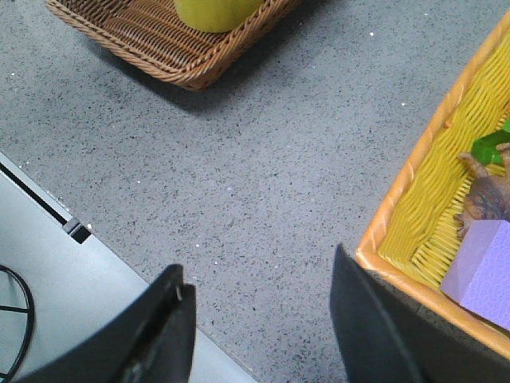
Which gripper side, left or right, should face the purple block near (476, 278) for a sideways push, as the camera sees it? right
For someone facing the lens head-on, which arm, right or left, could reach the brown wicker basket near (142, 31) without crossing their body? right
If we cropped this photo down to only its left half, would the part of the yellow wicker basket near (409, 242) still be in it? no
